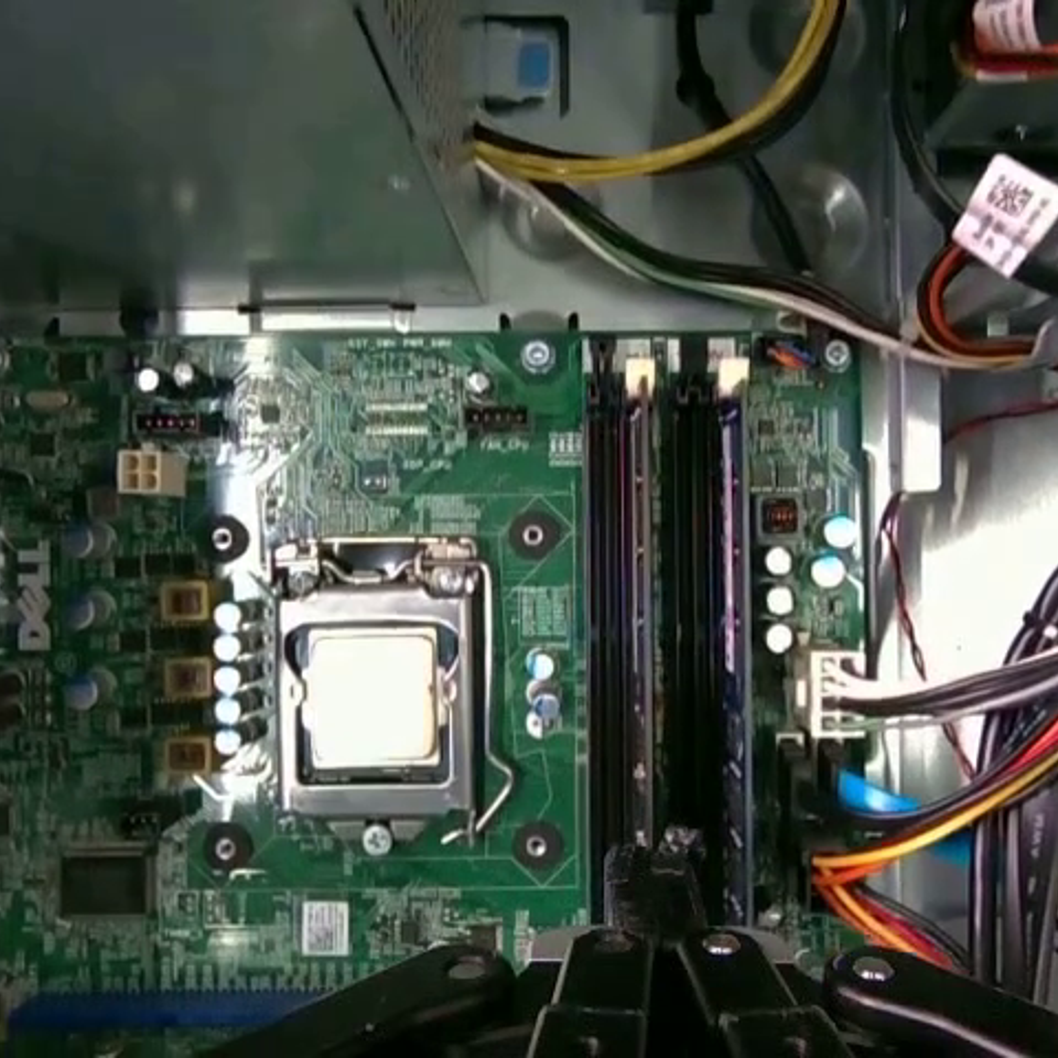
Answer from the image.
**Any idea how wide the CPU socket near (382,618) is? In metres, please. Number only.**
0.048

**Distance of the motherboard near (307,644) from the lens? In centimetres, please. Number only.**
20.7

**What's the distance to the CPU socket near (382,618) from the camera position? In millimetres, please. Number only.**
207

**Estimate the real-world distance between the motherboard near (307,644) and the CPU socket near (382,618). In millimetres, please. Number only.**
19

